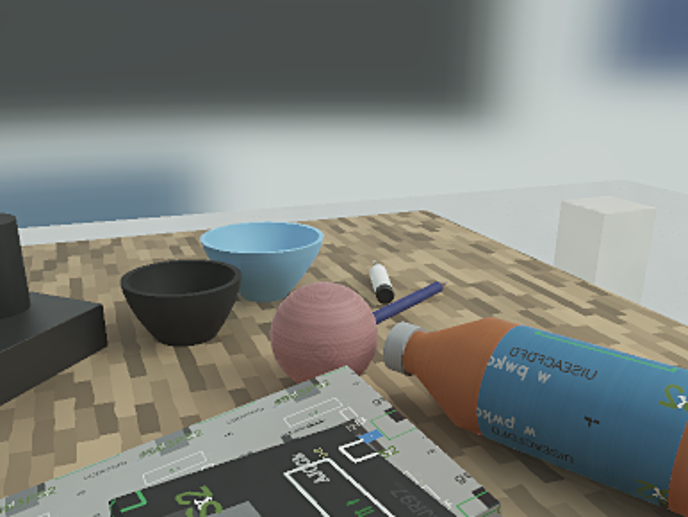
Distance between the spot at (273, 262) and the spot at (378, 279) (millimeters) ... 102
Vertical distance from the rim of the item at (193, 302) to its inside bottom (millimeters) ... 43
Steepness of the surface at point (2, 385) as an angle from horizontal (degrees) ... 90
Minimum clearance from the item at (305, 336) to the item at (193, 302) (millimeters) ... 56
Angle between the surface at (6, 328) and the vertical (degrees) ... 90
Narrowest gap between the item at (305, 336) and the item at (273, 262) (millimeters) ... 93
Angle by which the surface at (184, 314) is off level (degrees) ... 70
